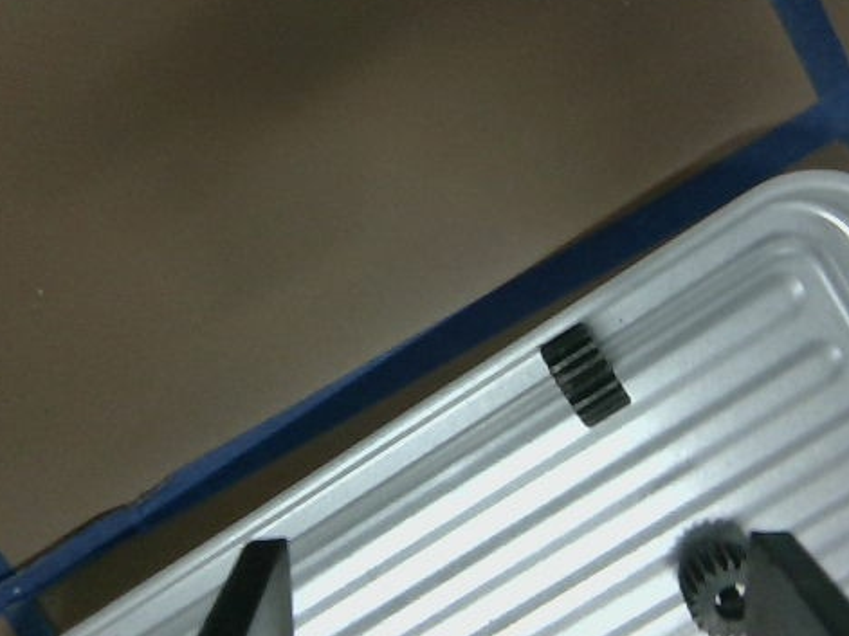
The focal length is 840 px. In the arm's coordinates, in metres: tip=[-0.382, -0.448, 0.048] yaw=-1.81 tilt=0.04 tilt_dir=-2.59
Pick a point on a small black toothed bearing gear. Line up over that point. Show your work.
Small black toothed bearing gear: at (711, 550)
Spot straight below the gripper: (494, 467)
Error right in the image ≈ 0.053 m
Error up in the image ≈ -0.022 m
Image right, in the arm's axes = (cos(yaw), sin(yaw)) = (cos(-1.81), sin(-1.81)) = (-0.237, -0.972)
Image up, in the arm's axes = (-sin(yaw), cos(yaw)) = (0.972, -0.237)
Move = error right × image right + error up × image up = 0.053 × (-0.237, -0.972) + (-0.022) × (0.972, -0.237) = (-0.034, -0.046) m
Goal = tip + move = (-0.382, -0.448) + (-0.034, -0.046) = (-0.416, -0.494) m
Length of the move = √((-0.034)² + (-0.046)²) = 0.057 m
Lined up before moving (within 0.02 m)? 0.057 ≥ 0.02, so no
